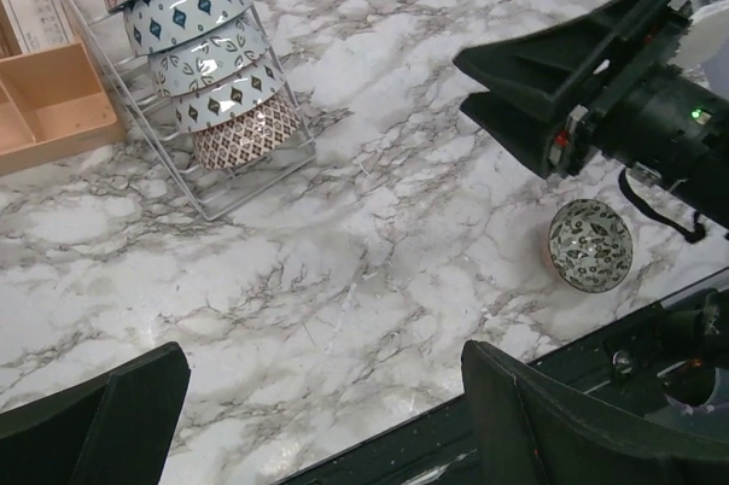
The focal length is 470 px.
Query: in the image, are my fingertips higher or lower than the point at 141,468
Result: higher
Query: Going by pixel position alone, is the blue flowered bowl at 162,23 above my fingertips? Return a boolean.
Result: true
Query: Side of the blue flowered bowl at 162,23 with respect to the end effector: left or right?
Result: left
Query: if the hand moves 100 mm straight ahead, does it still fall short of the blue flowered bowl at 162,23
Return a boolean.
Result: true
